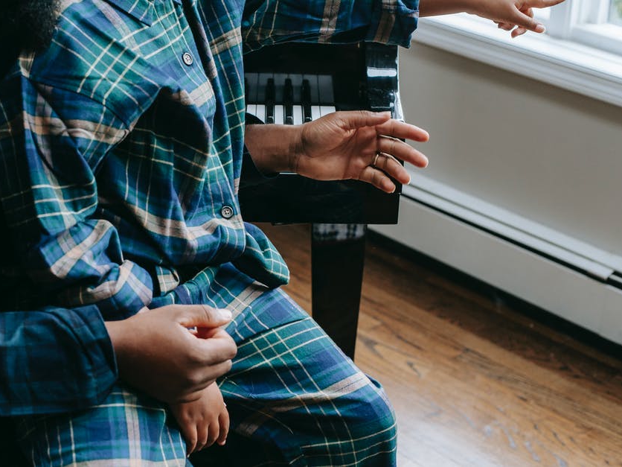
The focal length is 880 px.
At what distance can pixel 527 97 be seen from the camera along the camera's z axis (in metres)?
1.89

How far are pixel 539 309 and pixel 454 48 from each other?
24.0 inches

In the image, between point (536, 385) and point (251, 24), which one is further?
point (536, 385)

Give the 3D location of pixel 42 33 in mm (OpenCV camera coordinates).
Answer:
(-287, -213, 923)

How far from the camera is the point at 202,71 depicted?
42.9 inches

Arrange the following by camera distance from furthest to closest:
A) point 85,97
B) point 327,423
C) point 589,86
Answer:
point 589,86 > point 327,423 > point 85,97

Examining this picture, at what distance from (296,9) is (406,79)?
85 cm

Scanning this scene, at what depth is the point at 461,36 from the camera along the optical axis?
1924 mm

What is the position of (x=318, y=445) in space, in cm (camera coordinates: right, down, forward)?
(1, 27, 113)

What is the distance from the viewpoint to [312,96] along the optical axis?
4.64ft

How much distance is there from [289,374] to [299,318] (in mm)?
86

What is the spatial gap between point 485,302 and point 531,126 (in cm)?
43

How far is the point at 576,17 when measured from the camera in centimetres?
184

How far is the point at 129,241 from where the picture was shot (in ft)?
3.37

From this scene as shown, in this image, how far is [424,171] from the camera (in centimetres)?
215

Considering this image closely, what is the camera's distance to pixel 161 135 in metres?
1.04

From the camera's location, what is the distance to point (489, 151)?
2.00 m

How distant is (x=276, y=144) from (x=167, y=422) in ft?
1.43

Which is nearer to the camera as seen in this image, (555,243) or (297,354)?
(297,354)

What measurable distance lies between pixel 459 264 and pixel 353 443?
105 cm

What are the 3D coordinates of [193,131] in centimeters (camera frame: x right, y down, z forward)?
(-14, -12, 104)

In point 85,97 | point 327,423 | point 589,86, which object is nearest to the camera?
point 85,97

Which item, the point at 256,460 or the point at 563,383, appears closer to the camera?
the point at 256,460
